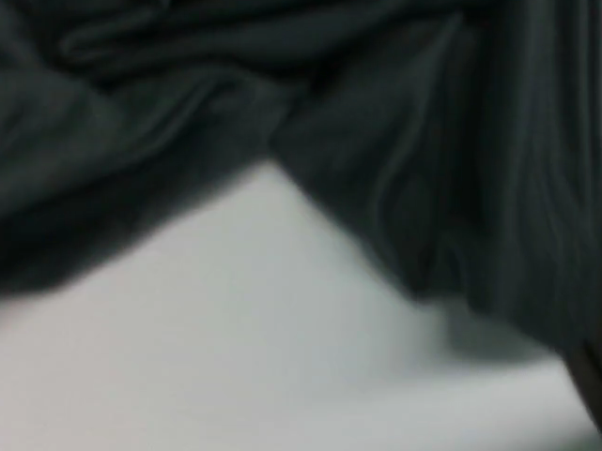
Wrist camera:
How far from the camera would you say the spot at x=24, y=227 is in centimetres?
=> approx. 22.5 cm
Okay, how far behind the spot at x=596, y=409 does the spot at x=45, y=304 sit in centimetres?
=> approx. 3.7 cm
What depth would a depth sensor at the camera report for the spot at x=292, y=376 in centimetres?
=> approx. 22.0 cm
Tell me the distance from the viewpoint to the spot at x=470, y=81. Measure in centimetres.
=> approx. 21.1 cm
